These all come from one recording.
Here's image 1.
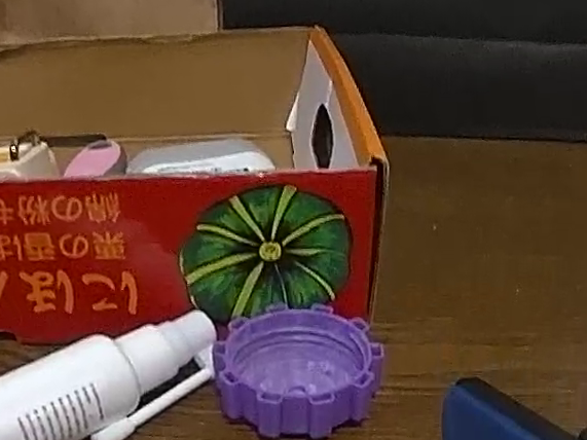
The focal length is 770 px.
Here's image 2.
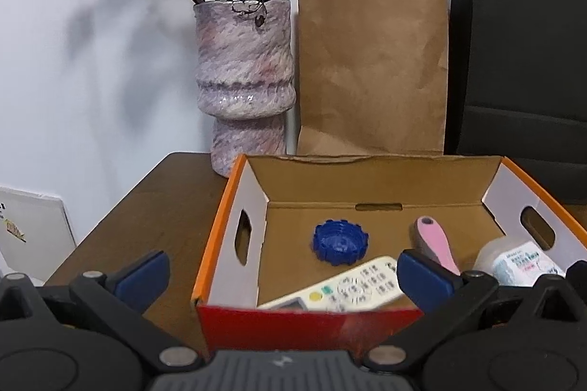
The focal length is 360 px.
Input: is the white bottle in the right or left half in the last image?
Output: right
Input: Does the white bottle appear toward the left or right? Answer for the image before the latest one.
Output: left
